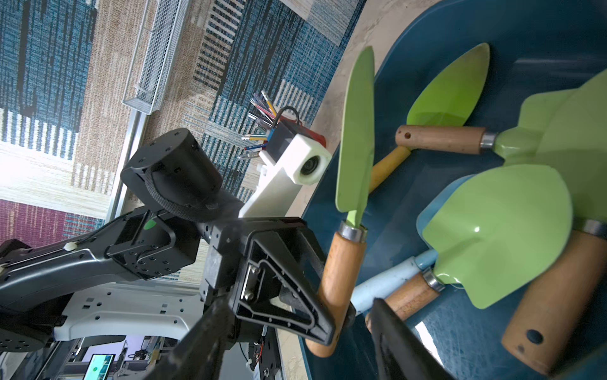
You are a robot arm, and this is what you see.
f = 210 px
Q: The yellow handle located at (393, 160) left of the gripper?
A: No
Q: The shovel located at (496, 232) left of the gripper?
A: No
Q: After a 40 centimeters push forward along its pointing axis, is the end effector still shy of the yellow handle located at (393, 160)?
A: No
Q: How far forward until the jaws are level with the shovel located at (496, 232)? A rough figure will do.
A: 6 centimeters
